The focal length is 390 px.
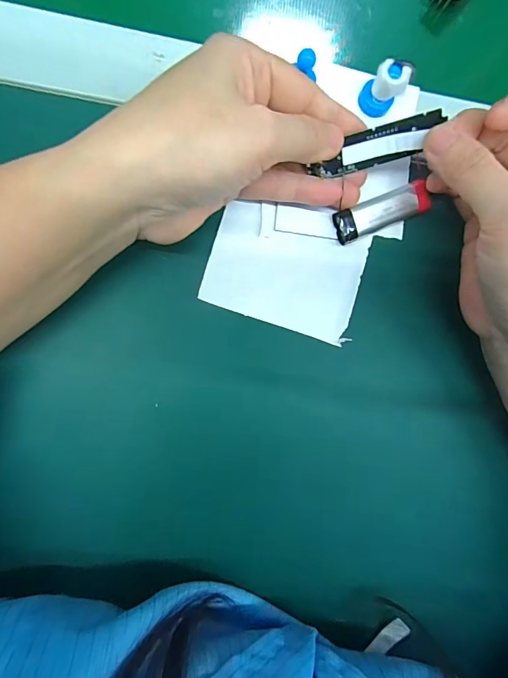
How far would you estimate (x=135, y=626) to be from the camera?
0.493ft

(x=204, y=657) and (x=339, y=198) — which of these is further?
(x=339, y=198)

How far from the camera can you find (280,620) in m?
0.203

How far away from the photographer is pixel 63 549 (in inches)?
8.47

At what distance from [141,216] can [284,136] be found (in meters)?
0.064

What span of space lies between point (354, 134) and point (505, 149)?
2.91 inches

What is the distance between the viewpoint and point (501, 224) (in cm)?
16.0

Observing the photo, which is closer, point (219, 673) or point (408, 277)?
point (219, 673)

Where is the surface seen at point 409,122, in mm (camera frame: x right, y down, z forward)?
(75, -104, 190)

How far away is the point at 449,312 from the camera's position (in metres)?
0.218

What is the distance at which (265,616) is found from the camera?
0.200m

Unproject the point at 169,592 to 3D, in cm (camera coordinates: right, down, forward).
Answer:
(-3.7, 11.0, 17.2)

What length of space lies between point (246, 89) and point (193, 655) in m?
0.229

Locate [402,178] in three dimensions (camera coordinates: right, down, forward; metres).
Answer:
(0.083, -0.089, 0.219)

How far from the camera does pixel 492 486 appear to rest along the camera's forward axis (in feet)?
0.754

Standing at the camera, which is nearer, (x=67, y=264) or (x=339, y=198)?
(x=67, y=264)

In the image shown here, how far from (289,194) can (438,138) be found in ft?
0.229

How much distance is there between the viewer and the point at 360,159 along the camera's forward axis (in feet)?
0.631

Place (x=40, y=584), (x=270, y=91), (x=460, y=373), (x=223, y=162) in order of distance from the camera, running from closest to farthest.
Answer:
(x=223, y=162) → (x=270, y=91) → (x=40, y=584) → (x=460, y=373)

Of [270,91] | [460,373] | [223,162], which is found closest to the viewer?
[223,162]

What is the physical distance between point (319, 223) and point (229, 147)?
0.083m

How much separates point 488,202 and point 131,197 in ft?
0.468

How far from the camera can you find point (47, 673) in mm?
128
